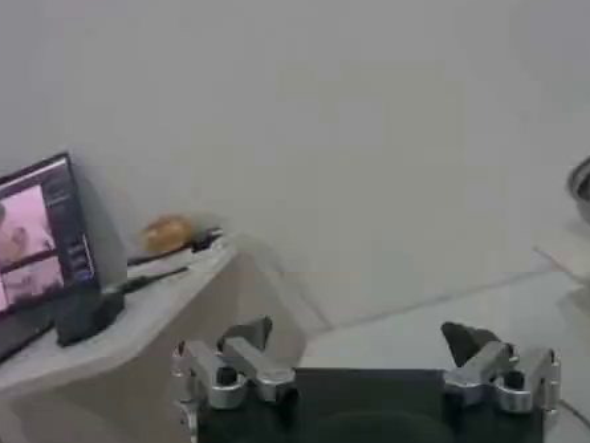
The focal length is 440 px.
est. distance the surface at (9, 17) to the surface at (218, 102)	37.7 cm
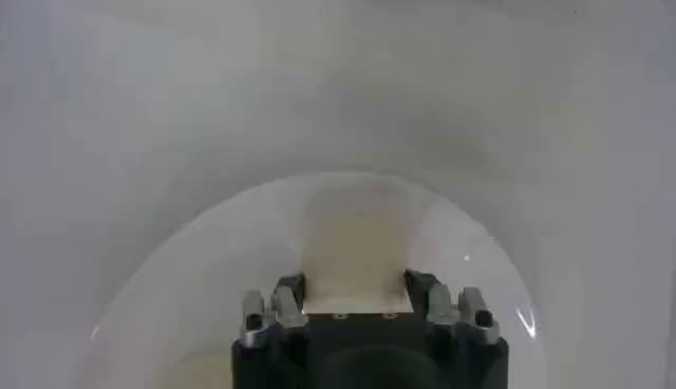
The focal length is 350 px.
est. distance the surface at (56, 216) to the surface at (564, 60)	38.4 cm
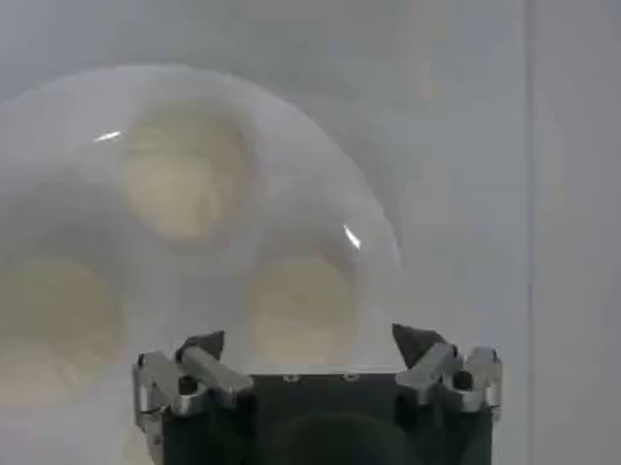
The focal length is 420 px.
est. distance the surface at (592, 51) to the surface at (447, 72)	18.4 cm
